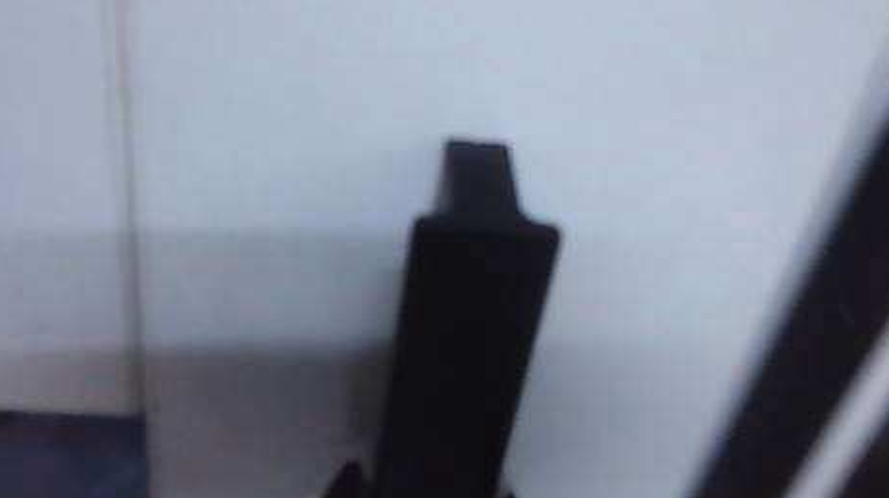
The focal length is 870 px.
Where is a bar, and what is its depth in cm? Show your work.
Pixel: (470, 325)
Edge pixels: (390, 370), (520, 396)
Span in the image = √((520 - 390)² + (396 - 370)²) = 133 px
Actual span ≈ 1.3 cm
Depth = focal length · actual span / span in the image = 870 · 1.3 / 133 = 8.5 cm
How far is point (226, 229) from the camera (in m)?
0.090
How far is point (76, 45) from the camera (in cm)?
7.7
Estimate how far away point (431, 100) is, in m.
0.083
